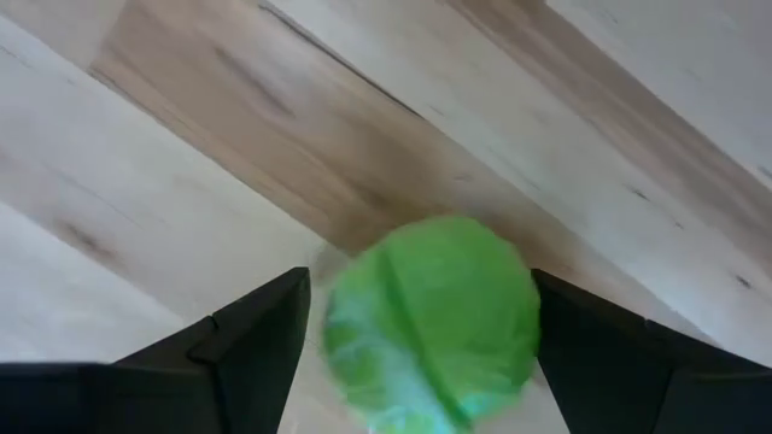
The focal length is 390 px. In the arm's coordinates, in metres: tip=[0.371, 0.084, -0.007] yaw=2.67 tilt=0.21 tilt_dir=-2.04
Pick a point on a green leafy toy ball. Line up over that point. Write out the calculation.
Green leafy toy ball: pixel (432, 320)
Spot straight below the gripper: (425, 288)
Offset right in the image ≈ 0.000 m
Offset up in the image ≈ 0.001 m
Image right, in the arm's axes = (cos(yaw), sin(yaw)) = (cos(2.67), sin(2.67)) = (-0.891, 0.454)
Image up, in the arm's axes = (-sin(yaw), cos(yaw)) = (-0.454, -0.891)
Move = offset right × image right + offset up × image up = 0.000 × (-0.891, 0.454) + 0.001 × (-0.454, -0.891) = (0.000, -0.001) m
Goal = tip + move = (0.371, 0.084) + (0.000, -0.001) = (0.371, 0.083) m
Distance to move = √(0.000² + (-0.001)²) = 0.001 m
Lined up before moving (within 0.02 m)? 0.001 < 0.02, so yes
